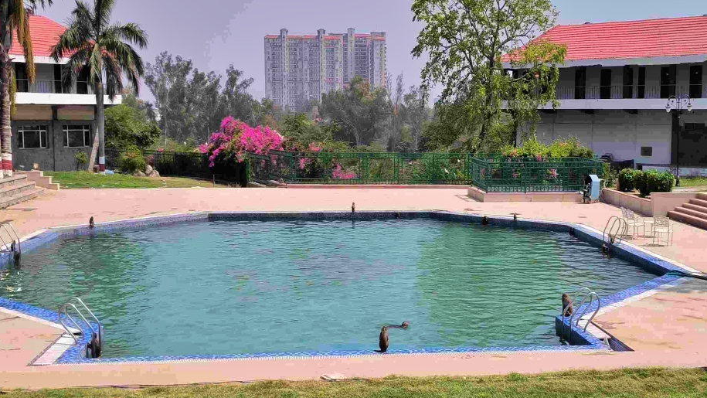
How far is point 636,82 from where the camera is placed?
142 feet

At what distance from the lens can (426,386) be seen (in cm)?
738

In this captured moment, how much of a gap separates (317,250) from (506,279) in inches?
199

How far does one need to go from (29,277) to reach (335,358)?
8.98m

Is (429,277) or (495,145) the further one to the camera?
(495,145)

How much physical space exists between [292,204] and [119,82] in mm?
22802

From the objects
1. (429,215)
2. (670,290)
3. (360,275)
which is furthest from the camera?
(429,215)

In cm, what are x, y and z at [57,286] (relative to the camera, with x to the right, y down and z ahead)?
(-576, 170, 1413)

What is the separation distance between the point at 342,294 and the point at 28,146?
37.0 metres

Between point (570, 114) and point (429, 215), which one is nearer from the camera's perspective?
point (429, 215)

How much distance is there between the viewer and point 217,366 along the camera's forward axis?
813 cm

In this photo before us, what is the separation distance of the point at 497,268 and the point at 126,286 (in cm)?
797

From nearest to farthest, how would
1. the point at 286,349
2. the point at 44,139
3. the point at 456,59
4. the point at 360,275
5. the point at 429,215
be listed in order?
the point at 286,349, the point at 360,275, the point at 429,215, the point at 456,59, the point at 44,139

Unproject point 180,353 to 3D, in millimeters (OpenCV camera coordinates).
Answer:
(-2462, 2197, 10358)

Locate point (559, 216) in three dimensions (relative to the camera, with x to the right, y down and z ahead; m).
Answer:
(6.46, 0.53, 22.87)

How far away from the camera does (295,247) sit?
60.8ft

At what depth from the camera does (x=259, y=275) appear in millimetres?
15299

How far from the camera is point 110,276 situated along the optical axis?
49.7 feet

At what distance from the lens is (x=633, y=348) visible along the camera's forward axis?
30.7 feet

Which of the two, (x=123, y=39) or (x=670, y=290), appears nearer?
(x=670, y=290)

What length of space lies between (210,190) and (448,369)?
23.3m

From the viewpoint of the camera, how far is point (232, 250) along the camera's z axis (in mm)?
18118

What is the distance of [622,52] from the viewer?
142ft
